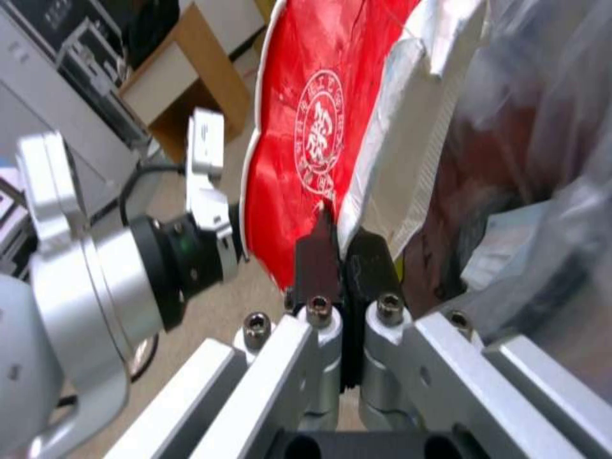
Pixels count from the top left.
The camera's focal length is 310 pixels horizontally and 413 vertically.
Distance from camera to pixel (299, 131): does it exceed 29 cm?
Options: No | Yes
No

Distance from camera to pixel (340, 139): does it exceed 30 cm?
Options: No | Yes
No

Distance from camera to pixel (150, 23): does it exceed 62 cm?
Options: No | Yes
Yes

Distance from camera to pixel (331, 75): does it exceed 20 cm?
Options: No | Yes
No

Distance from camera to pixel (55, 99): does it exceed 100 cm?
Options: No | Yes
Yes

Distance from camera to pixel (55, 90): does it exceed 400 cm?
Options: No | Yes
No

